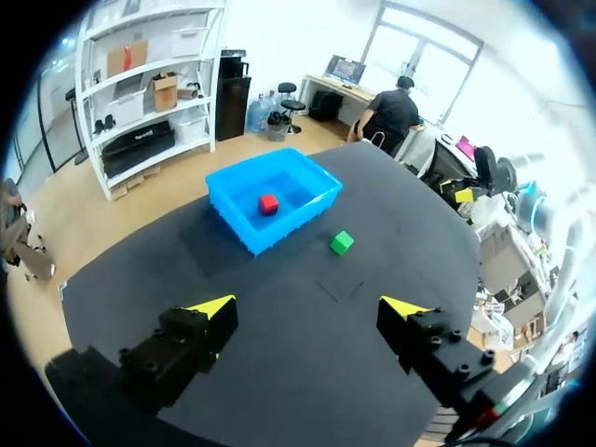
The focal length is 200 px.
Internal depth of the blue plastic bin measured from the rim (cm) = 6.9
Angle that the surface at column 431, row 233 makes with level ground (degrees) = 0
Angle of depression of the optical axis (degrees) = 48
